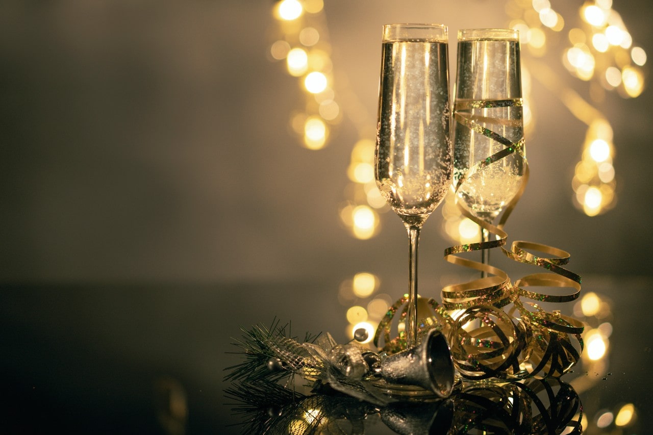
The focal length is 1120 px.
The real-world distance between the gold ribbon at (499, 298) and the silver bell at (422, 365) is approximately 0.111 metres.
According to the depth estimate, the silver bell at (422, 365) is 0.674 metres from the camera.
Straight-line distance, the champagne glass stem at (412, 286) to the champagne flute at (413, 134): 0.105 metres.
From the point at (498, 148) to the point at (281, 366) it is 0.213 metres.
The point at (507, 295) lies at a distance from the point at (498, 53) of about 0.169 metres.
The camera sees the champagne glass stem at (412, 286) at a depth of 0.730 metres.
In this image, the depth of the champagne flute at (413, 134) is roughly 0.691 metres.
